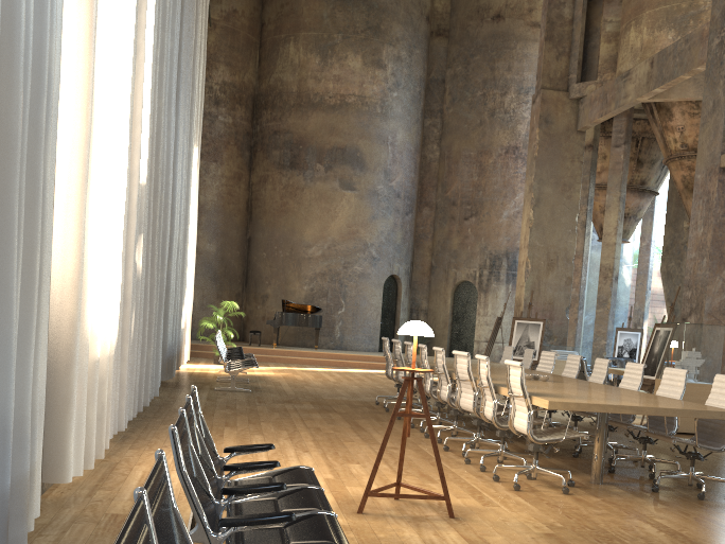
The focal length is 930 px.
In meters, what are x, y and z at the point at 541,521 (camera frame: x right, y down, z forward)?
(1.20, 1.67, 6.08)

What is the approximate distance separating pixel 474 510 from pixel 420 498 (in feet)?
1.69

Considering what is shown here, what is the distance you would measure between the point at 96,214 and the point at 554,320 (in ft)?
50.2

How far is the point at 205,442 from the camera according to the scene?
4.84m

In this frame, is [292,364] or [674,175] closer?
[674,175]

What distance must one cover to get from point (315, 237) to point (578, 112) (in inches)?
341

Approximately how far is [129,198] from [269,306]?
1833 cm

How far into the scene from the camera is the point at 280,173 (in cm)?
2698

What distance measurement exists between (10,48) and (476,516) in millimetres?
3957

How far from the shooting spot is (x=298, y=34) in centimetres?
2701

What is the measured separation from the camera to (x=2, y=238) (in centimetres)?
391

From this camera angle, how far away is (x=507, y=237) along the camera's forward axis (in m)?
27.3

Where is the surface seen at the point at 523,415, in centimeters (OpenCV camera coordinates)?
(131, 116, 749)

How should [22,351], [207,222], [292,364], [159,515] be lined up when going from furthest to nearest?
1. [207,222]
2. [292,364]
3. [22,351]
4. [159,515]

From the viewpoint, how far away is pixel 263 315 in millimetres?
26962

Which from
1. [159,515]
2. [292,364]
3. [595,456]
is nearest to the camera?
[159,515]

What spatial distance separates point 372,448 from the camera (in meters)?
9.12

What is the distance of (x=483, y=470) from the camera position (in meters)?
8.06

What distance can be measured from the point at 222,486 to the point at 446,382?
5.79 metres

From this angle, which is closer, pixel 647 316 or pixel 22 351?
pixel 22 351

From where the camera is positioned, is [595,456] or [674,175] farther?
[674,175]

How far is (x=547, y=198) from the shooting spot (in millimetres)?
20626

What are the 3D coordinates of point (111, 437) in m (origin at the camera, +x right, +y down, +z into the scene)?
(-2.15, 1.41, 7.94)
